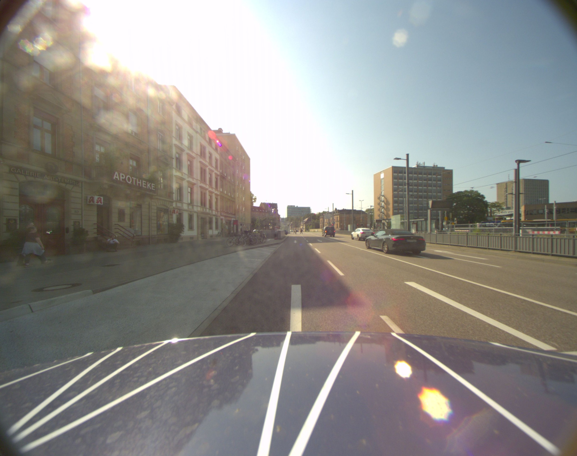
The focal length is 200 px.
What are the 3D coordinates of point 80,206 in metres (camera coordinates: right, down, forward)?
(-12.79, -1.45, 12.41)

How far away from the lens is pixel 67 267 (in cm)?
871

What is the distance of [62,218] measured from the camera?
1170 cm

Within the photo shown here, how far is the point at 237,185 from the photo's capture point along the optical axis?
152ft

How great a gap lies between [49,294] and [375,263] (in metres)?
10.3

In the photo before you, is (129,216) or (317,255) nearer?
(317,255)

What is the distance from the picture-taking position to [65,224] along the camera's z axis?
38.6 ft

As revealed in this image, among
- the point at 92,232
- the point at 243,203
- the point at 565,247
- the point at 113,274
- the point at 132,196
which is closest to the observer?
the point at 113,274

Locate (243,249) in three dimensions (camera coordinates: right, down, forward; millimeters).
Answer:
(-3325, 1391, 14705)

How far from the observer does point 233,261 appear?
33.5 ft

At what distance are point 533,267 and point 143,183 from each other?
78.1ft

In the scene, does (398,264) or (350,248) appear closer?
(398,264)

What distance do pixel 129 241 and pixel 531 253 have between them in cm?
2368

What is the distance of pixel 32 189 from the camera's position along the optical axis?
10387 millimetres

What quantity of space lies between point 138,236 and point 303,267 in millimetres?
15765

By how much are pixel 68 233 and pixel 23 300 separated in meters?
10.2

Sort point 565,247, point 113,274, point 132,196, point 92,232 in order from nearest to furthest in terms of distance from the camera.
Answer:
point 113,274 < point 565,247 < point 92,232 < point 132,196

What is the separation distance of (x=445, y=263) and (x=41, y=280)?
14994 mm

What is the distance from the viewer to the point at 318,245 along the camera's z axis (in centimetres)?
1949

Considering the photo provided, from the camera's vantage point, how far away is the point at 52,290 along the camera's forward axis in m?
5.28

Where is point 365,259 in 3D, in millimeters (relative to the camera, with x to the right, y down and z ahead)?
(3703, 1454, 9915)

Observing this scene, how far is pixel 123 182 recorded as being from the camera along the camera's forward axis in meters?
15.7
